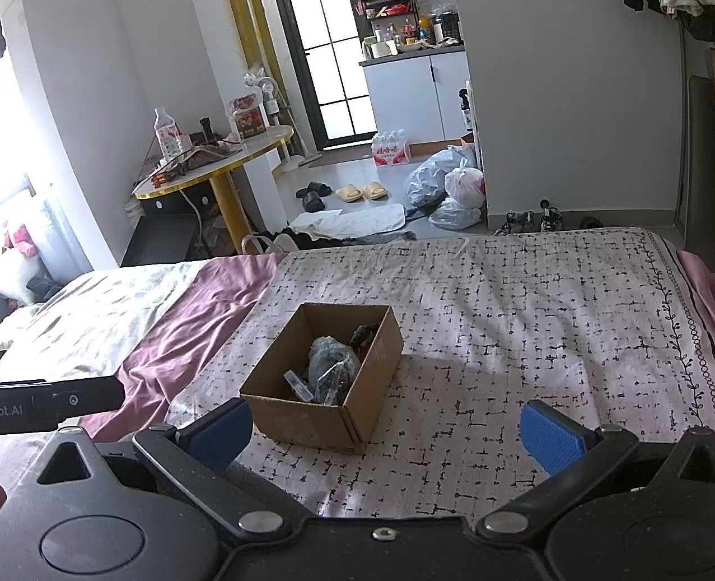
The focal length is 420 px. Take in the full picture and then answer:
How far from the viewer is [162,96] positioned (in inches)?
68.03

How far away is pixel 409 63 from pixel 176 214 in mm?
1809

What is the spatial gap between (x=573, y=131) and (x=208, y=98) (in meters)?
1.589

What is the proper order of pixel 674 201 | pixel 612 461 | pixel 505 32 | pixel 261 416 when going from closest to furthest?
pixel 612 461, pixel 261 416, pixel 505 32, pixel 674 201

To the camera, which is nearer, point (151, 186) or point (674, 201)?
point (151, 186)

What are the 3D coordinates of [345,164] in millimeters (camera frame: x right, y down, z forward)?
(-99, -940, 3024)

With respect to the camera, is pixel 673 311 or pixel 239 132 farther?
pixel 239 132

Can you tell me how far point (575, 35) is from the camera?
1174 mm

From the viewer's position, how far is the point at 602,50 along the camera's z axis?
1.170 meters

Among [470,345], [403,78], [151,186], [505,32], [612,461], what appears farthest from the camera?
[403,78]

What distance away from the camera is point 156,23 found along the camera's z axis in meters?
1.516

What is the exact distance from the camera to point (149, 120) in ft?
5.802

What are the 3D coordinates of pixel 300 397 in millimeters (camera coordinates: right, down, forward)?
(-72, 133, 508)

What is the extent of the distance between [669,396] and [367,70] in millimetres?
2704

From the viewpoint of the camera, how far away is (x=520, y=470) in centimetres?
40.2

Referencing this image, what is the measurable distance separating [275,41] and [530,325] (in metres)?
3.313

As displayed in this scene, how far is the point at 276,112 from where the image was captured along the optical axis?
3054 mm

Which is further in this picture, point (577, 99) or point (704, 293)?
point (577, 99)

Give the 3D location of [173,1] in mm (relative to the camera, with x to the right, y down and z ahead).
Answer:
(-873, -1331, 1447)

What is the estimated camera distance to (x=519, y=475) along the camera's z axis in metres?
0.399

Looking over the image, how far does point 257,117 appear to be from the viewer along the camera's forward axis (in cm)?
126.9

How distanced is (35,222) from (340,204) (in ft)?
6.065

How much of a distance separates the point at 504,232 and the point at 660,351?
1119 millimetres
